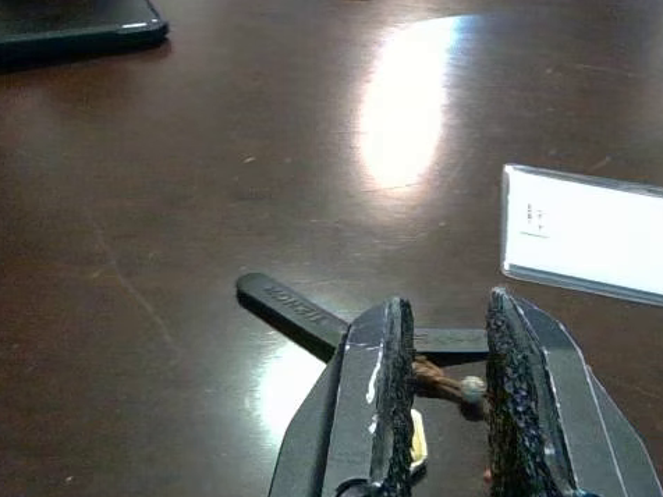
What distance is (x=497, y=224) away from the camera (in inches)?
8.21

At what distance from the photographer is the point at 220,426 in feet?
0.480

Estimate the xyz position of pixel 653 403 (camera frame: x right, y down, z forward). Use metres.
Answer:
(0.091, 0.044, 0.156)

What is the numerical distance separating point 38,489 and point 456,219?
150 mm

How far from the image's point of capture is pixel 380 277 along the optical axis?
0.186 meters

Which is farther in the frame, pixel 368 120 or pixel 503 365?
pixel 368 120

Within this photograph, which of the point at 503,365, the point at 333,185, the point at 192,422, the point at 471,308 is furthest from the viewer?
the point at 333,185

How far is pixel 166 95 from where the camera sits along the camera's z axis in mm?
271

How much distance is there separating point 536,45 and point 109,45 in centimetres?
24.4

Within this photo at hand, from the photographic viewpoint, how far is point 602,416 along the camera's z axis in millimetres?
74

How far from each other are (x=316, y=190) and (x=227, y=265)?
5.1cm

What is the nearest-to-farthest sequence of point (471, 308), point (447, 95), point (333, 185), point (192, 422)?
point (192, 422) → point (471, 308) → point (333, 185) → point (447, 95)

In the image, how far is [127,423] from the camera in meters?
0.147

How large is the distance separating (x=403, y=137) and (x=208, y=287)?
11.7 centimetres

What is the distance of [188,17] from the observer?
34.2 cm

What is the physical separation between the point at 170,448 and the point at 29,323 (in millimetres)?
60

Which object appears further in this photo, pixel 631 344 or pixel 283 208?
pixel 283 208

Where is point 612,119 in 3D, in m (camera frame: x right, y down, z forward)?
(0.138, -0.064, 0.269)

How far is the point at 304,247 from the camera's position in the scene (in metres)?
0.195

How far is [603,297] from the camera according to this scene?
183mm

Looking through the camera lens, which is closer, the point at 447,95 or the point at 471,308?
the point at 471,308

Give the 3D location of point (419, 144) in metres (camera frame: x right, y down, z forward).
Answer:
(0.039, -0.046, 0.247)

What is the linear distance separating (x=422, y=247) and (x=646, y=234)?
85mm
